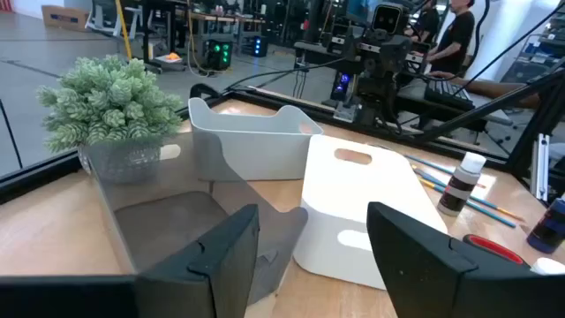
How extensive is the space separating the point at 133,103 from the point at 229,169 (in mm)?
135

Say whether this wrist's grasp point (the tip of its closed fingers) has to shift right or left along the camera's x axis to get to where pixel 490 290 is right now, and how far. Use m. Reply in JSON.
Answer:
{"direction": "right", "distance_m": 0.027}

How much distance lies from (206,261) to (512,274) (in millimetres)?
62

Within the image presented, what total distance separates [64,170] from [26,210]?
0.236 feet

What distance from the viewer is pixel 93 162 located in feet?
0.905

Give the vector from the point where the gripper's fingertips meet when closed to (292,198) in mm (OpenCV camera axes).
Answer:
(1, 33, 303)

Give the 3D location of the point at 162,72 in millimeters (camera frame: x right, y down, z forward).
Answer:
(-1698, -1240, 3963)

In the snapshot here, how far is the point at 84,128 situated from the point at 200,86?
17.47 inches

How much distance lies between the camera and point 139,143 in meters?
0.309

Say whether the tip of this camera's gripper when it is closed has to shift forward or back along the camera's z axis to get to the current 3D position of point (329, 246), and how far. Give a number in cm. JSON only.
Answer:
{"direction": "forward", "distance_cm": 17.3}

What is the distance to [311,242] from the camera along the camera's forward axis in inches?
11.33

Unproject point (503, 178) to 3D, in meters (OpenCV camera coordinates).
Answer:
(0.496, 0.038, 0.642)

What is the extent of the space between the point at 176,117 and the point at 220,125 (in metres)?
0.136

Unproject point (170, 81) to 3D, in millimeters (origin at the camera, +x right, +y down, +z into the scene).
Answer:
(-1464, -1030, 3658)

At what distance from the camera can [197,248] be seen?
0.070 m

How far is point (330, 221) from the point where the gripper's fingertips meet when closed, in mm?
168

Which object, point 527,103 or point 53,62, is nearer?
point 527,103

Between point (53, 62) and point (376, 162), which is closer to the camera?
point (376, 162)

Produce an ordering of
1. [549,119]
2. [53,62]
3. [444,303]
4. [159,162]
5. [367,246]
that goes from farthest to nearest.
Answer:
[53,62], [549,119], [159,162], [367,246], [444,303]

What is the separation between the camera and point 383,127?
2.433ft

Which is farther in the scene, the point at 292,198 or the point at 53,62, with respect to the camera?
the point at 53,62

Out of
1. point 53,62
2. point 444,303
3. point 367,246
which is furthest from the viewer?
point 53,62

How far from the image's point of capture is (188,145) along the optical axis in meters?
0.341

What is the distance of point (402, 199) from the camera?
1.033 feet

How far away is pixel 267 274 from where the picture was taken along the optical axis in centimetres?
23.7

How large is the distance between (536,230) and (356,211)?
0.332 metres

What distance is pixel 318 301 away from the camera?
0.888ft
